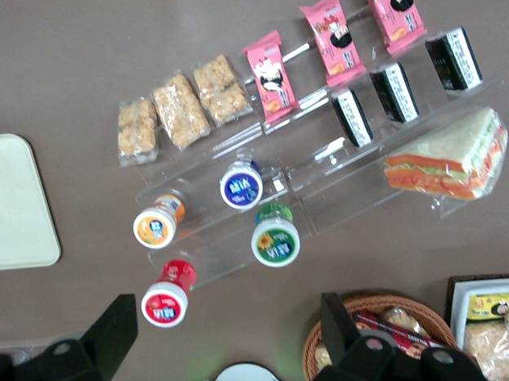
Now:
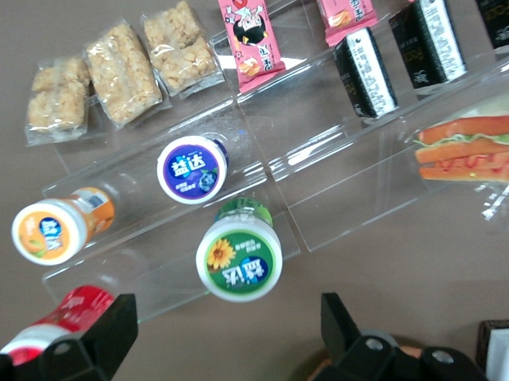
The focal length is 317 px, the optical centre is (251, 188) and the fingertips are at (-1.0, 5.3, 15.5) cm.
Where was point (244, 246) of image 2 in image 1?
[278, 236]
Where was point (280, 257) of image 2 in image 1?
[298, 241]
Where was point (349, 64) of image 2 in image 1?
[340, 113]
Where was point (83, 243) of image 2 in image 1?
[174, 233]
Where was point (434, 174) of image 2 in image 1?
[396, 184]
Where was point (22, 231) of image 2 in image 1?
[139, 228]
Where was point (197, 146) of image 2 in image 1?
[244, 174]
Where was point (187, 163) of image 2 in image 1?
[239, 184]
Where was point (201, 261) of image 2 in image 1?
[254, 245]
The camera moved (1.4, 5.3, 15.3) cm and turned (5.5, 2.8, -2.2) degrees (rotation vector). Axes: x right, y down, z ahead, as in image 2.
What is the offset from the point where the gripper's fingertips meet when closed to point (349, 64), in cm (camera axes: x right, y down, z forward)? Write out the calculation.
Match in image 1: (340, 113)
Lens distortion: small
Without the rotation = (340, 113) rotated by (-5.5, -2.8, 2.2) degrees = (324, 148)
Disparity in y = 148 - 64 = 84 px
Pixels from centre = 148 - 188 = -40 px
Depth = (focal length * move down - pixels from centre * move ahead) / disparity = (317 * 5.3 - (-40) * 15.3) / 84 = (1680.1 - (-612)) / 84 = 2292.1 / 84 = 27.3 cm
Right of the camera = (x - centre x) * depth / focal length = (349 - 251) * 27.3 / 317 = 8.4 cm
Down from the camera = (y - centre y) * depth / focal length = (64 - 188) * 27.3 / 317 = -10.7 cm
From the fingertips = (right, down, depth) - fingertips = (8.4, -10.7, 27.3) - (-1.0, 5.3, 15.5) = (9.4, -16.0, 11.8) cm
Would closing now pinch that exact spot? no
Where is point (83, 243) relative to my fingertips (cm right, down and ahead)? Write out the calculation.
Match in image 1: (174, 233)
Lens distortion: small
Without the rotation = (174, 233) rotated by (-5.5, -2.8, 2.2) degrees = (153, 262)
Disparity in x = 153 - 83 = 70 px
Pixels from centre = 153 - 251 = -98 px
Depth = (focal length * move right - pixels from centre * move ahead) / disparity = (317 * 1.4 - (-98) * 15.3) / 70 = (443.8 - (-1499.4)) / 70 = 1943.2 / 70 = 27.8 cm
Right of the camera = (x - centre x) * depth / focal length = (83 - 251) * 27.8 / 317 = -14.7 cm
Down from the camera = (y - centre y) * depth / focal length = (243 - 188) * 27.8 / 317 = 4.8 cm
From the fingertips = (right, down, depth) - fingertips = (-14.7, 4.8, 27.8) - (-1.0, 5.3, 15.5) = (-13.7, -0.5, 12.3) cm
Would closing now pinch that exact spot? no
